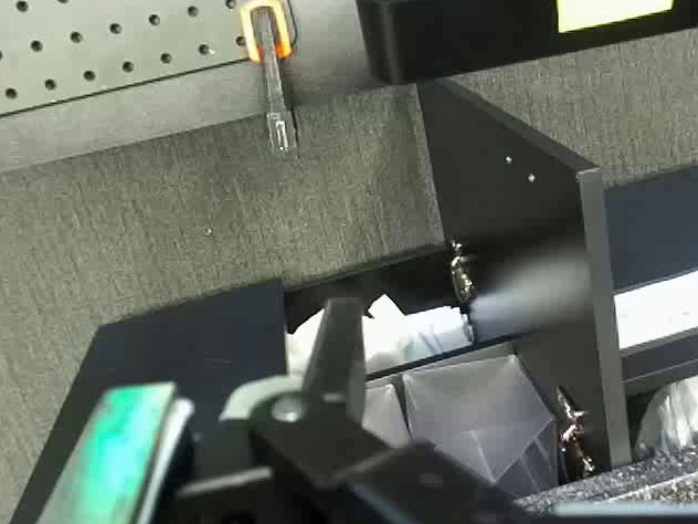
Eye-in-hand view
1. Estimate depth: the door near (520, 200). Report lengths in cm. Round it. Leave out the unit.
86
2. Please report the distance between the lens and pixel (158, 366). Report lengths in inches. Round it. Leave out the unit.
52
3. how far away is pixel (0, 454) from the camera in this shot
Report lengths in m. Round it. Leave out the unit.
1.66
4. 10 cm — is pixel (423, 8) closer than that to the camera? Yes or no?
no
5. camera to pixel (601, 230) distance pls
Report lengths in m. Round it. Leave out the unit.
0.65
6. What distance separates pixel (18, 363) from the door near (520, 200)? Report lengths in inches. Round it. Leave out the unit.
44
